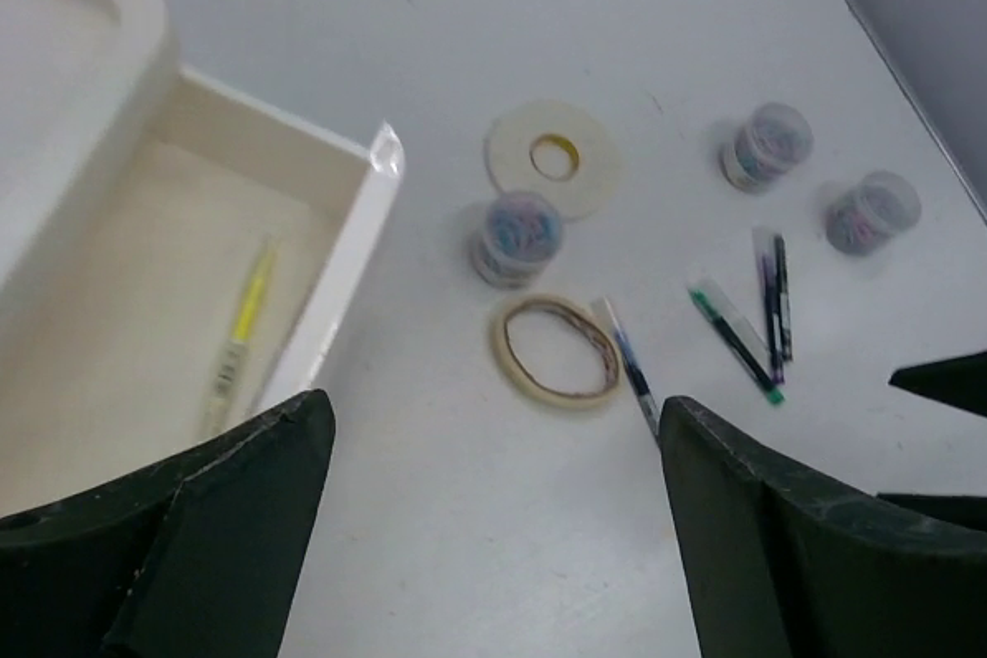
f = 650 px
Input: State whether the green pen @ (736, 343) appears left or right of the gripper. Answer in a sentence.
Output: The side of the gripper that the green pen @ (736, 343) is on is the right.
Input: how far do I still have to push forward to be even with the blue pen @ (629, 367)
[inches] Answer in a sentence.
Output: Looking down the gripper's axis, the fingertips are behind the blue pen @ (629, 367) by 8.7 inches.
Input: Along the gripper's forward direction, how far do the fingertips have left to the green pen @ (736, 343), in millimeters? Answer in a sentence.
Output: Along the gripper's pointing direction, the green pen @ (736, 343) lies ahead of the fingertips by 252 millimeters.
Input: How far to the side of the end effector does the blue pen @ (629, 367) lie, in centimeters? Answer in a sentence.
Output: Relative to the jaws, the side-to-side position of the blue pen @ (629, 367) is 9.1 centimeters right.
